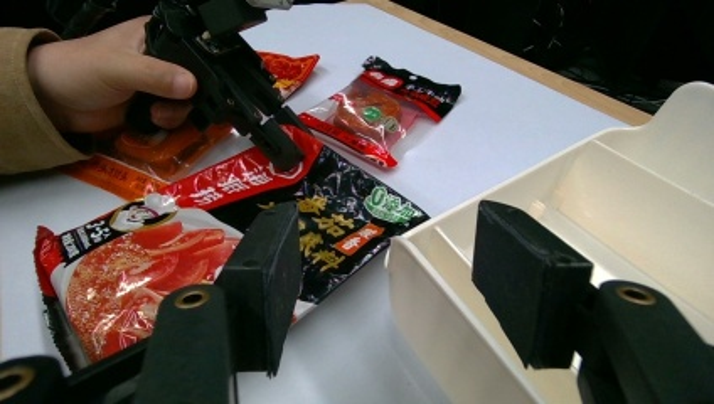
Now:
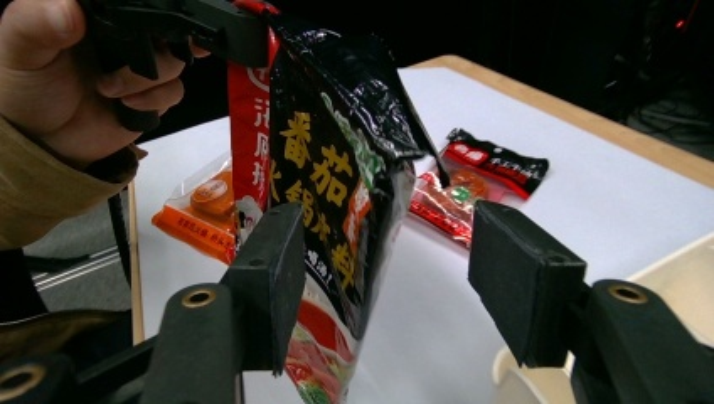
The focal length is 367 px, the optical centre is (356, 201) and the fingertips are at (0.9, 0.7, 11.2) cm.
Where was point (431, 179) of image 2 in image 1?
[342, 99]
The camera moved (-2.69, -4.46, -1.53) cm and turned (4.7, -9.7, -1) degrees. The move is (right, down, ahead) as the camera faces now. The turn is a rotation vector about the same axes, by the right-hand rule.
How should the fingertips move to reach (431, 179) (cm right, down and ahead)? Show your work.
Same point in image 1: (342, 99)
Lens distortion: small
Corrected for the turn = (342, 99) rotated by (-4.7, 9.7, 1) degrees = (406, 130)
Parallax in y = 130 - 179 = -49 px
Pixels from centre = 130 - 201 = -71 px
Depth = (focal length · move down - pixels from centre · move ahead) / parallax = (367 · (-4.46) - (-71) · (-1.53)) / (-49) = (-1636.82 - 108.63) / (-49) = -1745.45 / (-49) = 35.6 cm
Right of the camera = (x - centre x) · depth / focal length = (431 - 356) · 35.6 / 367 = 7.3 cm
Down from the camera = (y - centre y) · depth / focal length = (179 - 201) · 35.6 / 367 = -2.1 cm
From the fingertips = (right, down, depth) - fingertips = (7.3, -2.1, 35.6) - (0.9, 0.7, 11.2) = (6.4, -2.8, 24.4) cm
Would the fingertips close on that exact spot? no
